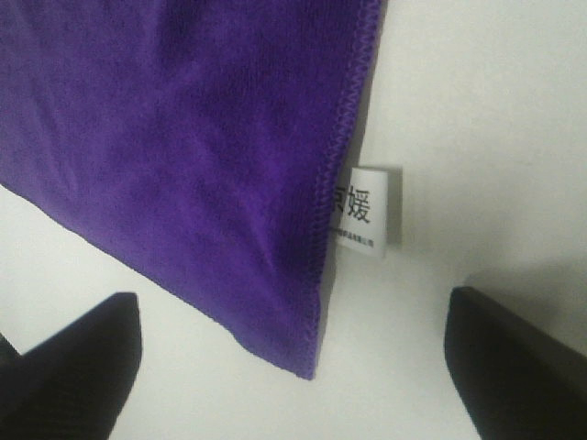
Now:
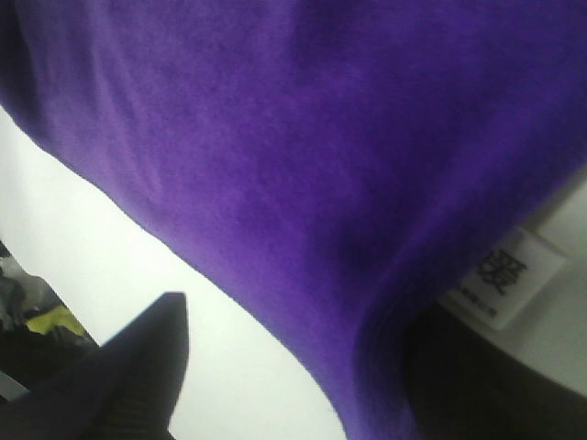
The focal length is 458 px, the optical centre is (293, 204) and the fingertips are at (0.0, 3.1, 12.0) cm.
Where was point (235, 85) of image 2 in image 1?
[126, 90]
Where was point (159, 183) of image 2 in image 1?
[75, 182]
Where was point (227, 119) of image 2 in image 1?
[120, 116]
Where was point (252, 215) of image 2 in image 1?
[140, 188]
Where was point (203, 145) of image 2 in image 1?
[105, 140]
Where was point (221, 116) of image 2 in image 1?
[116, 114]
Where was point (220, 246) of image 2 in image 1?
[120, 222]
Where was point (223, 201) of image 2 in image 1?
[121, 183]
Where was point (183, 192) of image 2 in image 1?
[93, 184]
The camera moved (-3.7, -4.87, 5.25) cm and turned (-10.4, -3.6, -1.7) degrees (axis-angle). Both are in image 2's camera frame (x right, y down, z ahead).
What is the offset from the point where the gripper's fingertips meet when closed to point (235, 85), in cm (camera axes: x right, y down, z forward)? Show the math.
Same point in image 1: (126, 90)
Lens distortion: small
Corrected for the turn = (126, 90) rotated by (10.4, 3.6, 1.7) degrees = (153, -5)
Shift in y = -5 − 85 = -90 px
Pixels from centre = -5 − 204 = -209 px
Depth = (focal length × move down − pixels from centre × move ahead) / shift = (458 × (-4.87) − (-209) × 5.25) / (-90) = (-2230.46 − (-1097.25)) / (-90) = -1133.21 / (-90) = 12.6 cm
Right of the camera = (x − centre x) × depth / focal length = (235 − 293) × 12.6 / 458 = -1.6 cm
Down from the camera = (y − centre y) × depth / focal length = (85 − 204) × 12.6 / 458 = -3.3 cm
Offset = (right, down, depth) − fingertips = (-1.6, -3.3, 12.6) − (0.0, 3.1, 12.0) = (-1.6, -6.4, 0.6) cm
Is that point where the fingertips would close? no
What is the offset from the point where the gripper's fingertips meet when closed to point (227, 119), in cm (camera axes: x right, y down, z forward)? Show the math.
Same point in image 1: (120, 116)
Lens distortion: small
Corrected for the turn = (120, 116) rotated by (10.4, 3.6, 1.7) degrees = (148, 24)
Shift in y = 24 − 119 = -95 px
Pixels from centre = 24 − 204 = -180 px
Depth = (focal length × move down − pixels from centre × move ahead) / shift = (458 × (-4.87) − (-180) × 5.25) / (-95) = (-2230.46 − (-945)) / (-95) = -1285.46 / (-95) = 13.5 cm
Right of the camera = (x − centre x) × depth / focal length = (227 − 293) × 13.5 / 458 = -1.9 cm
Down from the camera = (y − centre y) × depth / focal length = (119 − 204) × 13.5 / 458 = -2.5 cm
Offset = (right, down, depth) − fingertips = (-1.9, -2.5, 13.5) − (0.0, 3.1, 12.0) = (-1.9, -5.6, 1.5) cm
Is that point where the fingertips would close? no
